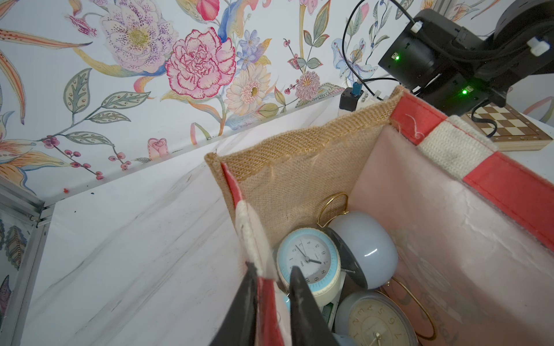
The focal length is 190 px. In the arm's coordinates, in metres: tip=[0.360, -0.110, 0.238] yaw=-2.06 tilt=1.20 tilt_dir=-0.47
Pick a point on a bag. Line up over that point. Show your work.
Bag: pixel (462, 208)
Going straight down, the gripper lands at: (274, 278)
Gap right in the picture ≈ 0.145 m
Gap up in the picture ≈ 0.052 m
Picture right, in the arm's axes = (cos(yaw), sin(yaw)) = (cos(-2.06), sin(-2.06)) = (-0.470, -0.883)
Picture up, in the arm's axes = (-sin(yaw), cos(yaw)) = (0.883, -0.470)
Move = gap right * picture right + gap up * picture up = 0.145 * (-0.470, -0.883) + 0.052 * (0.883, -0.470) = (-0.022, -0.152) m
Goal = tip + move = (0.360, -0.110) + (-0.022, -0.152) = (0.338, -0.262) m
Distance to move = sqrt((-0.022)^2 + (-0.152)^2) = 0.154 m
Lined up already (within 0.02 m)? 0.154 >= 0.02, so no
